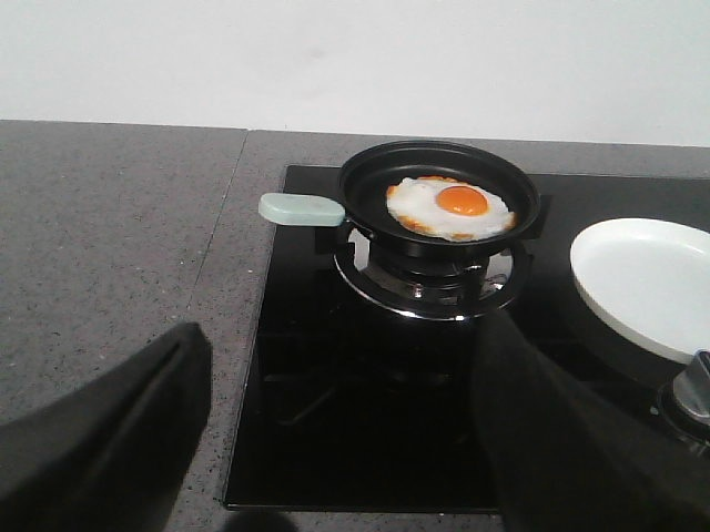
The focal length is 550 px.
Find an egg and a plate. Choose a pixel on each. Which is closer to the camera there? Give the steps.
Egg: pixel (449, 210), depth ≈ 44.8 cm
Plate: pixel (639, 268), depth ≈ 50.7 cm
Comparison: 44.8 < 50.7
Closer: egg
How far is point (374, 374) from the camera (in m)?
0.400
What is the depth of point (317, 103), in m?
0.710
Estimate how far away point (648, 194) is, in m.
0.633
